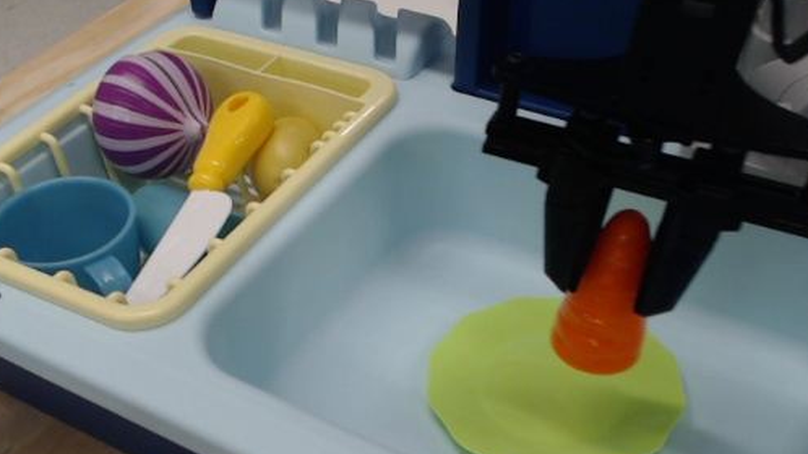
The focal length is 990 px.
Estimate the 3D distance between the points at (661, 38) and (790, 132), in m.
0.047
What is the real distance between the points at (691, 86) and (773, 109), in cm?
3.4
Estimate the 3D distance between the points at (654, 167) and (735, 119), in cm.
2.5
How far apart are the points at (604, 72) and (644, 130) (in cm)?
2.9
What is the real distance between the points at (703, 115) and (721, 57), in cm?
1.7
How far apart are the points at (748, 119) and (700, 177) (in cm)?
2.0
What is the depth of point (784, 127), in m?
0.272
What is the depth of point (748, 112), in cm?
27.7
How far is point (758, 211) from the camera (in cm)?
28.2
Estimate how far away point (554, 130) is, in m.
0.298
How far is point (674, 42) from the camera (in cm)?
25.4
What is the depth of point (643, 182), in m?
0.290
